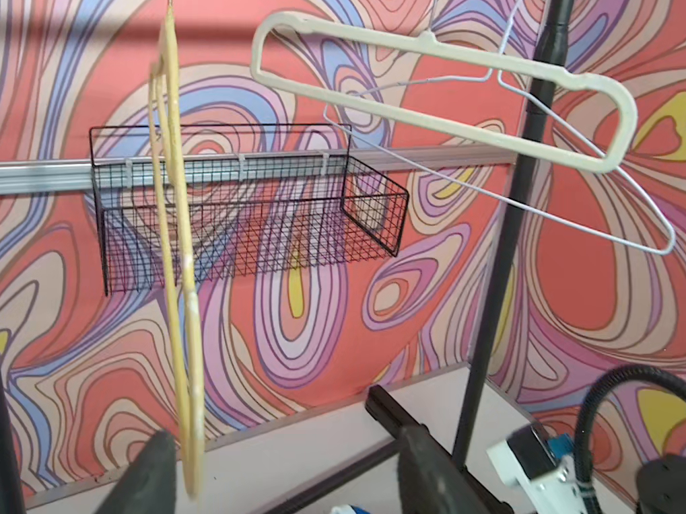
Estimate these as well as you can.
- Give me the direct distance from the spot at column 555, row 197 to the spot at column 212, row 52. Give it in m. Leave out the unit.
= 0.673
- Out of the spot at column 212, row 52 and the spot at column 502, row 467, which one is the farther away?
= spot at column 212, row 52
- How much farther away does the spot at column 83, row 423 sit than the spot at column 453, row 500 (m)? Leave out the unit.
= 0.587
- Report the point-to-point distance between the spot at column 83, row 423 and the spot at column 453, row 500. Give it in m. Leave out the unit.
= 0.743
- How much further from the lens than the spot at column 75, row 473 is the spot at column 458, row 339 (m)? Leave out the unit.
= 0.375
- If I drew a straight line from the spot at column 458, row 339 to the spot at column 75, row 473, how long would it be (m)? Leave out the unit.
= 0.773
- What is the distance between the camera and the spot at column 555, row 197 (m)? Leave out the unit.
= 0.899
